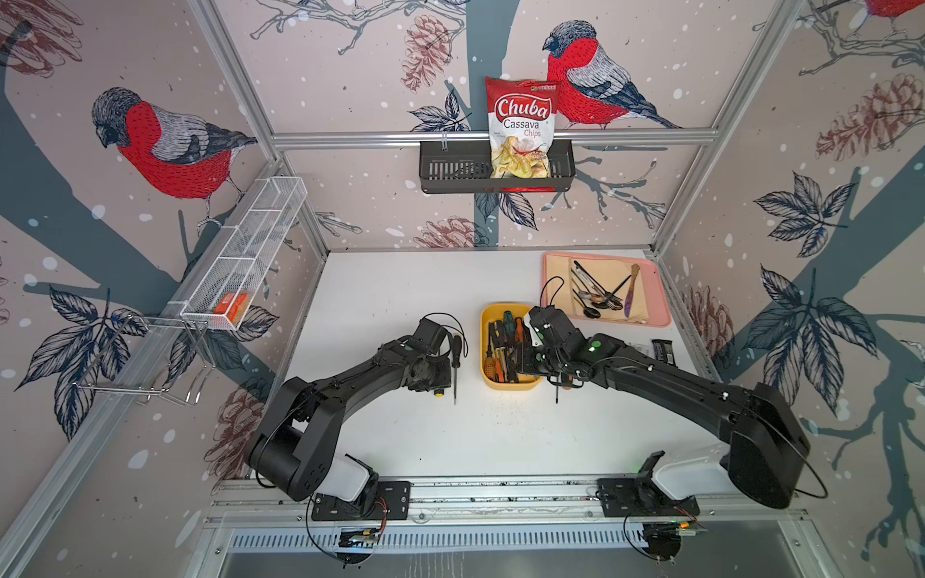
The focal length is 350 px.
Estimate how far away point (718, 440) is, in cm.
45.8
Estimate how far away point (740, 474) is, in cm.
44.2
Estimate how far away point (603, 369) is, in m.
0.562
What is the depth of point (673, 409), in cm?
50.3
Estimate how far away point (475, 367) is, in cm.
93.9
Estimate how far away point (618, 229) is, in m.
1.241
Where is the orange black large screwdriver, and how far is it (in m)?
(569, 389), 0.893 m
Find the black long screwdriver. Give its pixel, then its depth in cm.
(456, 350), 94.9 cm
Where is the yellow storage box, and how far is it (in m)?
(503, 326), 0.996 m
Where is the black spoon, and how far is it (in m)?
(589, 312), 1.037 m
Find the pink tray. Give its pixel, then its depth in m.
(612, 289), 1.112 m
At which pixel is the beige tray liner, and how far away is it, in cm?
(586, 287), 111.3 cm
